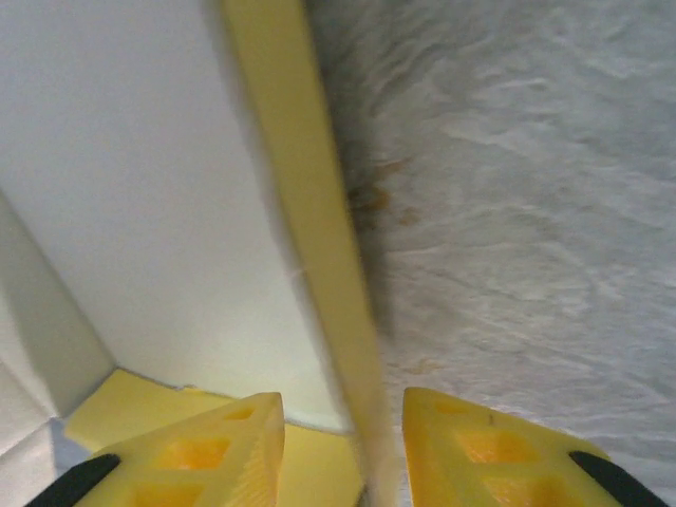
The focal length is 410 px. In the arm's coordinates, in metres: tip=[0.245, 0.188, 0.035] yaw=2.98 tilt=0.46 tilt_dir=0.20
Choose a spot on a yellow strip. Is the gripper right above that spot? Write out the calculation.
Yellow strip: pixel (268, 31)
Where the gripper would land: (369, 360)
Gap right in the picture ≈ -0.018 m
Gap up in the picture ≈ 0.075 m
Picture right, in the arm's axes = (cos(yaw), sin(yaw)) = (cos(2.98), sin(2.98)) = (-0.987, 0.161)
Picture up, in the arm's axes = (-sin(yaw), cos(yaw)) = (-0.161, -0.987)
Move = gap right × picture right + gap up × picture up = -0.018 × (-0.987, 0.161) + 0.075 × (-0.161, -0.987) = (0.006, -0.077) m
Target = tip + move = (0.245, 0.188) + (0.006, -0.077) = (0.251, 0.111) m
Distance to move = √(0.006² + (-0.077)²) = 0.077 m
Lined up (within 0.02 m)? 0.077 ≥ 0.02, so no
